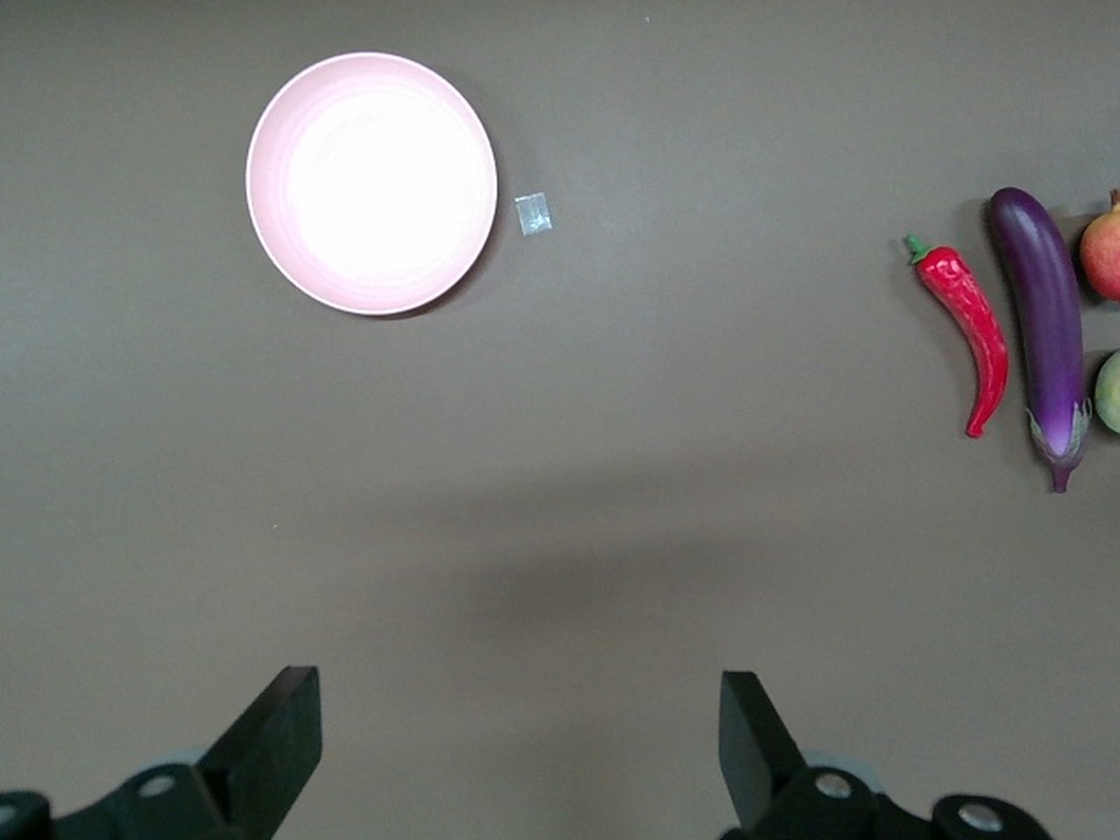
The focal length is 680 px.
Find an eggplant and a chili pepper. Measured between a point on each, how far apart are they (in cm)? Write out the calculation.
Eggplant: pixel (1024, 231), depth ~ 51.1 cm
Chili pepper: pixel (942, 270), depth ~ 52.9 cm
Offset in the image plane ~ 5.8 cm
Depth offset = 52.9 - 51.1 = 1.8 cm
Straight-line distance = sqrt(offset in the image plane**2 + depth offset**2) = sqrt(5.8**2 + 1.8**2) = 6.1 cm
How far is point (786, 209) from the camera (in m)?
0.546
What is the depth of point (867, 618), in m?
0.592
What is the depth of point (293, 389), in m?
0.576
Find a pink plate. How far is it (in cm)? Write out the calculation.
Pixel: (371, 174)
Edge pixels: (371, 53), (371, 314)
Apparent size = 314 - 53 = 261 px
True size ~ 19.8 cm
Distance = focal length * true size / apparent size = 680 * 19.8 / 261 = 51.6 cm
